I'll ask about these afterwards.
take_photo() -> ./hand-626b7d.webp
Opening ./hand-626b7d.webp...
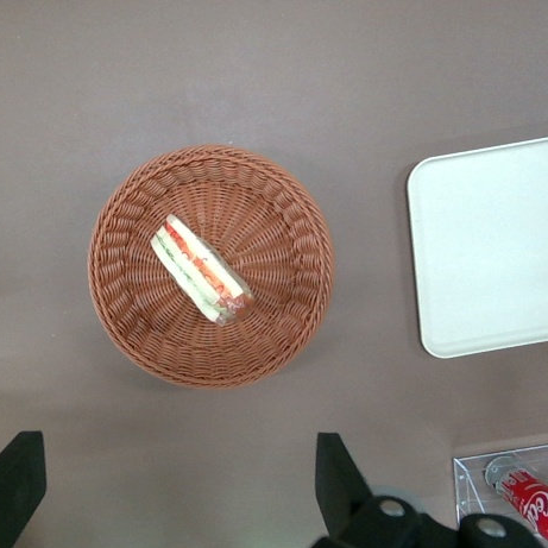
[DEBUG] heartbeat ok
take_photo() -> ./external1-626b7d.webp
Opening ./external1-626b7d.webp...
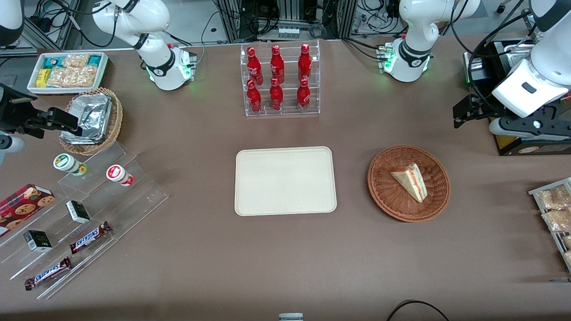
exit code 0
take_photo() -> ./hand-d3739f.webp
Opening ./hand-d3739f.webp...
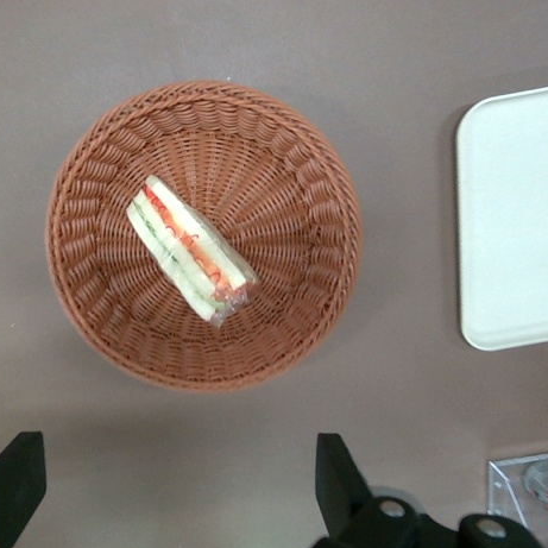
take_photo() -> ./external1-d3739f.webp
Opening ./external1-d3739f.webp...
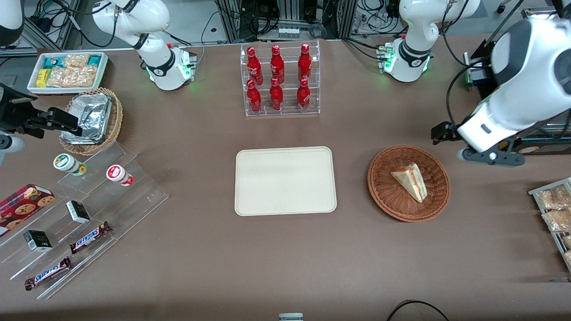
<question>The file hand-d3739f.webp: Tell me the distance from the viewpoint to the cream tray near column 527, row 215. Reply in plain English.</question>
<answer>It's about 0.474 meters away.</answer>
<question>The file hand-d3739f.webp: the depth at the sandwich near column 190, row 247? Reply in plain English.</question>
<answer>I'd say 0.383 meters.</answer>
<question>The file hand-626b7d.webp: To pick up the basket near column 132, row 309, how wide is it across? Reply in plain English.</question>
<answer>The basket near column 132, row 309: about 0.289 meters.</answer>
